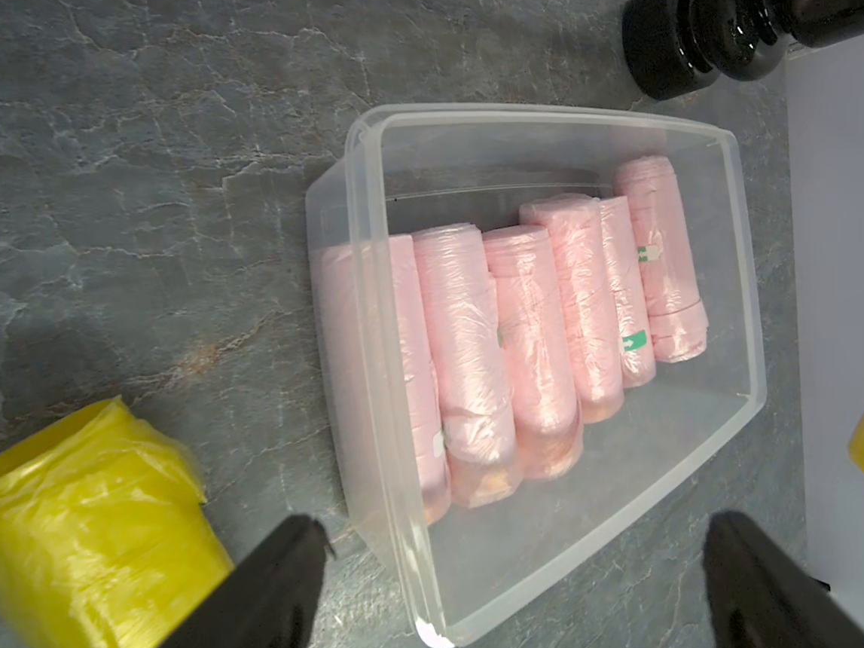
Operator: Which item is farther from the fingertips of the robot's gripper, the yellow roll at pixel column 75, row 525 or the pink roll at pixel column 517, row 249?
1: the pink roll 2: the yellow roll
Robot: 1
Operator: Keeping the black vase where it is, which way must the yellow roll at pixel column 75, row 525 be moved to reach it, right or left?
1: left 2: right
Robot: 2
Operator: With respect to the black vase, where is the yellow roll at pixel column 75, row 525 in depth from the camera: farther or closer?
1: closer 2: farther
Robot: 1
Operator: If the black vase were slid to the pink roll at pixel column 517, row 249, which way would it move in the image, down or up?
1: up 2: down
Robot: 2
